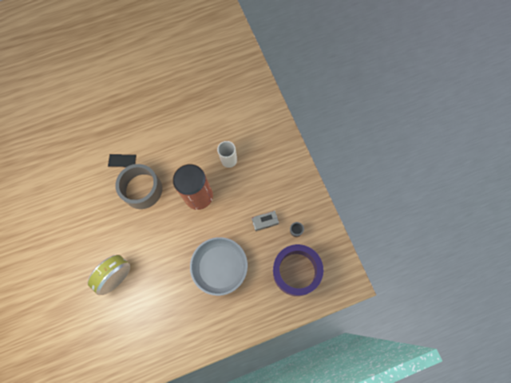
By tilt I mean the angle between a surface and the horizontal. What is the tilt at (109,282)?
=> 89°.
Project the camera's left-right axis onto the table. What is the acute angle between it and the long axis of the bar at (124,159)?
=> 2°.
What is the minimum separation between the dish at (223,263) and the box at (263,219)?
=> 5 cm.
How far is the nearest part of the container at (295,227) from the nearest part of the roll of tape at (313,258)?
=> 2 cm.
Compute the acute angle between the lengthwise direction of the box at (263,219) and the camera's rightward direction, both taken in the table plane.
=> 17°.
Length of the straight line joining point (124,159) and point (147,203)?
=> 14 cm.
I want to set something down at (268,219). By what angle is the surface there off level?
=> 0°.
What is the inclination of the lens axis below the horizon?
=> 72°.
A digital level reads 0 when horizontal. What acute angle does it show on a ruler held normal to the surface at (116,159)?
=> 90°.
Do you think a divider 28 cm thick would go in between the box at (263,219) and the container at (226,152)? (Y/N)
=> N.
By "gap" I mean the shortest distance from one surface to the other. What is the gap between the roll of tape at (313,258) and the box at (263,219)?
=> 6 cm.
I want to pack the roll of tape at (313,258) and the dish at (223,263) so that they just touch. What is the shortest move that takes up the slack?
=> 5 cm.
